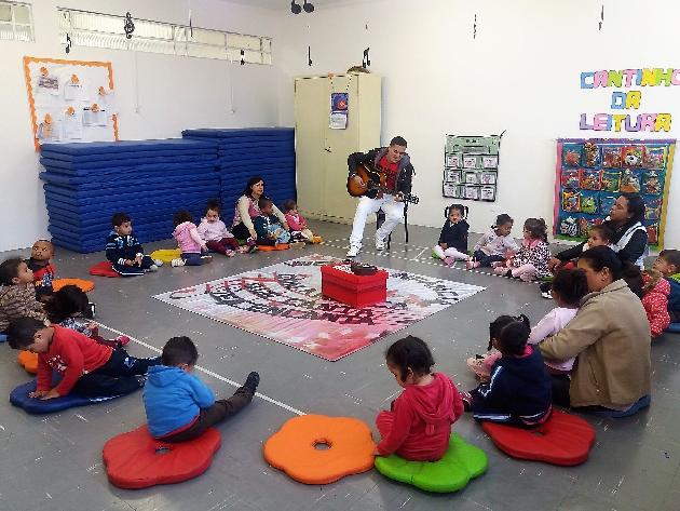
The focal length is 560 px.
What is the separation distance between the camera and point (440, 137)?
843 centimetres

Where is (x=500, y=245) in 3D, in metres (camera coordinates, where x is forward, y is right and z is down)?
(6.57, 1.87, -0.11)

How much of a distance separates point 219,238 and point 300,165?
2752 millimetres

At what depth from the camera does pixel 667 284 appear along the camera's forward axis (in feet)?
14.5

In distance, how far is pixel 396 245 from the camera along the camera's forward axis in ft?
24.8

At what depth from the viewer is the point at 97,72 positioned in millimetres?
7594

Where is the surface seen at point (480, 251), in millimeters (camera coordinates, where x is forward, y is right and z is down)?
(6609, 1651, -51)

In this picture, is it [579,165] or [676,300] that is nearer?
[676,300]

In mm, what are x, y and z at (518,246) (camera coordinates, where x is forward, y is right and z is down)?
(6684, 2118, -102)

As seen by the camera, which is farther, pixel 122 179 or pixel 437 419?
pixel 122 179

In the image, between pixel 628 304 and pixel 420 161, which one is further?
pixel 420 161

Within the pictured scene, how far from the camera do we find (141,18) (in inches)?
317

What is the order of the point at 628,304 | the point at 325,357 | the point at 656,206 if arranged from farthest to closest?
the point at 656,206 > the point at 325,357 > the point at 628,304

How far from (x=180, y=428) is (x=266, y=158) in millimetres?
6757

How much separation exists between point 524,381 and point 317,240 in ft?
16.3

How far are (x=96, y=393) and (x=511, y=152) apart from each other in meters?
6.25

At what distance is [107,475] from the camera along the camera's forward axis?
2711 millimetres

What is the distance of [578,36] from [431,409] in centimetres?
614

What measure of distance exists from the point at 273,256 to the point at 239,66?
415cm

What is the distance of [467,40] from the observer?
7.92 metres

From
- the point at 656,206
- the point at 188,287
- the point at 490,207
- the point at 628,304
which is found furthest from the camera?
the point at 490,207

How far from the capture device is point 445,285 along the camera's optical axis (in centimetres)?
576

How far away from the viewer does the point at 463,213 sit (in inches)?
279
